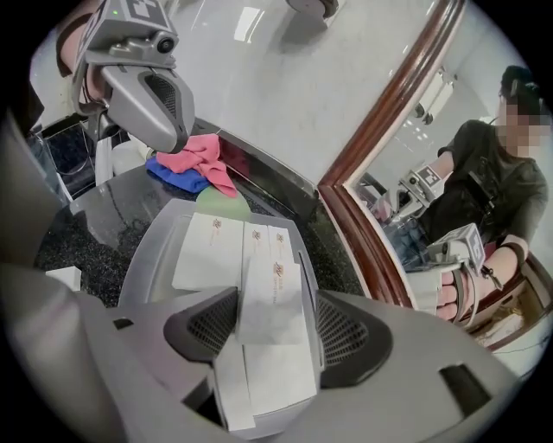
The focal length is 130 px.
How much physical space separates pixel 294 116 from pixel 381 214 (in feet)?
0.562

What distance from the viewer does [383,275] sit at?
9.5 cm

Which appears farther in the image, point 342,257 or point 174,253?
point 342,257

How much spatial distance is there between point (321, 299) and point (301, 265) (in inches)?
2.43

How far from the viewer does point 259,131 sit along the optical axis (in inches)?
7.56

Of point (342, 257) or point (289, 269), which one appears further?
point (342, 257)

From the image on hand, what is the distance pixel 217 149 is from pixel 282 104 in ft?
0.474

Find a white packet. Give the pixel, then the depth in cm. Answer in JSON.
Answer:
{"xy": [273, 299], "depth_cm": 9.8}

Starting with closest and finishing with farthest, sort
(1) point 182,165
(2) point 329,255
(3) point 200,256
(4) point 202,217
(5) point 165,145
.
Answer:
(5) point 165,145
(3) point 200,256
(4) point 202,217
(2) point 329,255
(1) point 182,165

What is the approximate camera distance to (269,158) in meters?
0.209

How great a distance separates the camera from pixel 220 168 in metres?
0.236

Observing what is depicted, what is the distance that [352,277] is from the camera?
12.8 cm

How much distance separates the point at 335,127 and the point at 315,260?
0.595ft

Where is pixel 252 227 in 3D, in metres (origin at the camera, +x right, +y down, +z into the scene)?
(-0.031, 0.004, 0.158)

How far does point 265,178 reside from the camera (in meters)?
0.230

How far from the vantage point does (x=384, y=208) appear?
0.111m

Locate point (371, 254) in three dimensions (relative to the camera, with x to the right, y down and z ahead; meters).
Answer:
(0.091, 0.030, 0.109)

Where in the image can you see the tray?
[138, 263]

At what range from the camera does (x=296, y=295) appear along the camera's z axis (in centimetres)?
10.6
